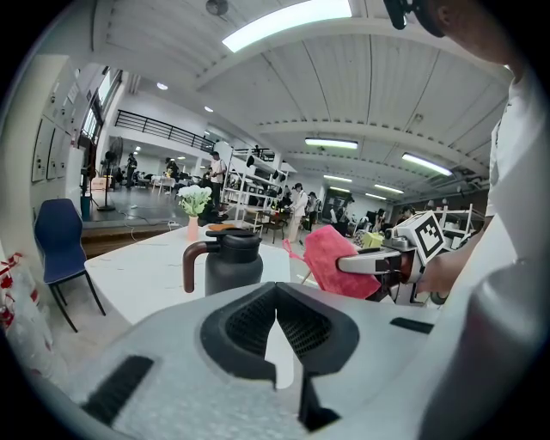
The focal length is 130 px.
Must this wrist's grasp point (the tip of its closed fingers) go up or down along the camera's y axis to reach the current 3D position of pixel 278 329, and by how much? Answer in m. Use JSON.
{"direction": "down", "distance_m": 0.231}

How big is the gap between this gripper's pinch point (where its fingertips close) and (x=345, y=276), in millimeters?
151

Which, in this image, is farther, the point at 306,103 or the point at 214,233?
the point at 306,103

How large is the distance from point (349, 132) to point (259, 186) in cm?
258.1

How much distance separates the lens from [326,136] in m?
2.87

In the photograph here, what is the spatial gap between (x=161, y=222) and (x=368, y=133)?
4400mm

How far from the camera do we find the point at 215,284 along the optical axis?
0.767 ft

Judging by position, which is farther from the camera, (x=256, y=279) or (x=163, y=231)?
(x=163, y=231)

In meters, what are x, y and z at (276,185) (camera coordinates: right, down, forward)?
(0.046, -1.015, 3.909)

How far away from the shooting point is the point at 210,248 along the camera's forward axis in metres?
0.23

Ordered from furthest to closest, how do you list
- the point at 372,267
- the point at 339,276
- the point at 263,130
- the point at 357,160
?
1. the point at 357,160
2. the point at 263,130
3. the point at 339,276
4. the point at 372,267

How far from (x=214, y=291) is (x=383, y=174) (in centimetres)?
580.6

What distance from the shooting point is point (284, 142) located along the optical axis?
3866 mm

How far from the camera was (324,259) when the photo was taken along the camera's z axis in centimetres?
21.3

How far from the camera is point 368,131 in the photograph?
6.612ft

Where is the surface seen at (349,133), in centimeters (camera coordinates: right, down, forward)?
(165.4, -188.0, 234.4)

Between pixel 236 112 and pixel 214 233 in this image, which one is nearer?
pixel 214 233

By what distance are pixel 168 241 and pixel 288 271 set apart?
23.92 inches

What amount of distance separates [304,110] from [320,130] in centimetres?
59.6

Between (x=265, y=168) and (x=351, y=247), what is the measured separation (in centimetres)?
357.2

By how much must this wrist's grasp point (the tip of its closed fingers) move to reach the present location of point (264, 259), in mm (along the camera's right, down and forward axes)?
(-62, 156, 533)

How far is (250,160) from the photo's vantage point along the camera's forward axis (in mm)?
2637

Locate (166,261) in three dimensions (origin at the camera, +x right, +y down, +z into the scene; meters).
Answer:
(-0.412, 0.166, 0.395)

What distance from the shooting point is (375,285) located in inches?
7.02

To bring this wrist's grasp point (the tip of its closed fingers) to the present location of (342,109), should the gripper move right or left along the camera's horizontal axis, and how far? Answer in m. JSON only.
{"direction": "right", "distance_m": 1.227}

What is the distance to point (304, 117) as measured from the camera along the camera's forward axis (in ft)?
7.84

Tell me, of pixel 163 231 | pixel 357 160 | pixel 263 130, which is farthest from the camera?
pixel 357 160
